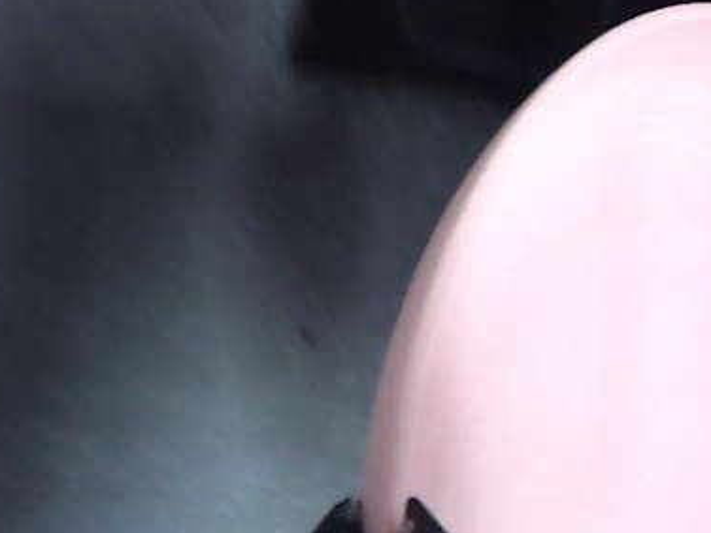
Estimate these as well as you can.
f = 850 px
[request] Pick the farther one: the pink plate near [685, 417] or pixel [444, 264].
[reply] pink plate near [685, 417]
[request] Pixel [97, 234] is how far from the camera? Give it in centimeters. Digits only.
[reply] 28.8
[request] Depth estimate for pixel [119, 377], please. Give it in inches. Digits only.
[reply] 11.1
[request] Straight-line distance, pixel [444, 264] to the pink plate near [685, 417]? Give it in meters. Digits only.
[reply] 0.087
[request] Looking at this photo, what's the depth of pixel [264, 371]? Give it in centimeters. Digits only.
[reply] 30.1
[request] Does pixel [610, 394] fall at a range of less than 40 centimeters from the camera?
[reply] Yes
